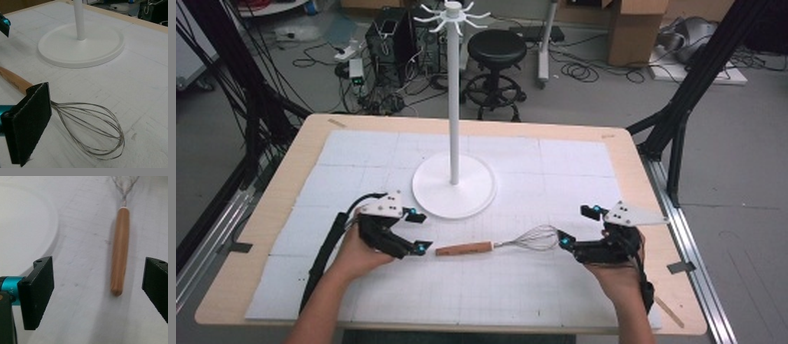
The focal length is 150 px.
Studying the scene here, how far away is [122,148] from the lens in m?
0.18

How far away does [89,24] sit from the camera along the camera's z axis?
16.85 inches

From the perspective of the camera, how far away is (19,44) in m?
0.40

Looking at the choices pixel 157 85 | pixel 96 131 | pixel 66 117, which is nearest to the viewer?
pixel 96 131

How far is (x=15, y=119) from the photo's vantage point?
6.3 cm

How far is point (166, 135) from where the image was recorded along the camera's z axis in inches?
7.18

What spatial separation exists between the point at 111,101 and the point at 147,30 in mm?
272

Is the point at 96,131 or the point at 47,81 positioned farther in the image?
the point at 47,81

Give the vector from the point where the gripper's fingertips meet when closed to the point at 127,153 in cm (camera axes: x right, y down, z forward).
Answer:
(3.4, 7.4, 6.1)

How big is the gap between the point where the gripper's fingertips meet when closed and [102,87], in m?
0.14

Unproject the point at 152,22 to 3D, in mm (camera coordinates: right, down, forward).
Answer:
(709, -638, 1509)

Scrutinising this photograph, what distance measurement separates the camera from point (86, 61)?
0.29 metres

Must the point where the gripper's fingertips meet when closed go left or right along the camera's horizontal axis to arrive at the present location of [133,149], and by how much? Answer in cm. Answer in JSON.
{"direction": "right", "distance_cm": 4.1}

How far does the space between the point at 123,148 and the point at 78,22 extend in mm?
272

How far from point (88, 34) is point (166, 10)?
1541 millimetres

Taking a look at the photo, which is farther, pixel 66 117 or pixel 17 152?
pixel 66 117

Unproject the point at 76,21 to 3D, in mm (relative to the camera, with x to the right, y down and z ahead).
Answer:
(-16, -139, 339)

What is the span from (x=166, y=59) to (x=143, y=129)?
6.91 inches

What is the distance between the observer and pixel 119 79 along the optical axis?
0.27 m

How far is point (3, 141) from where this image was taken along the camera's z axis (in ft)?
0.67

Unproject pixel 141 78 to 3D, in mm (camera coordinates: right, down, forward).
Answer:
(101, -9, 262)

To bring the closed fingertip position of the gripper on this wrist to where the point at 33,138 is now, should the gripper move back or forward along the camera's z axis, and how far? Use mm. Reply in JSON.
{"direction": "back", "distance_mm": 35}

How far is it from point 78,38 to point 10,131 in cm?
33.2

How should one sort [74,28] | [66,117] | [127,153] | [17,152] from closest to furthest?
[17,152], [127,153], [66,117], [74,28]

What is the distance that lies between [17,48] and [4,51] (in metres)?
0.03

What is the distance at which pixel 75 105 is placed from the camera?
234mm
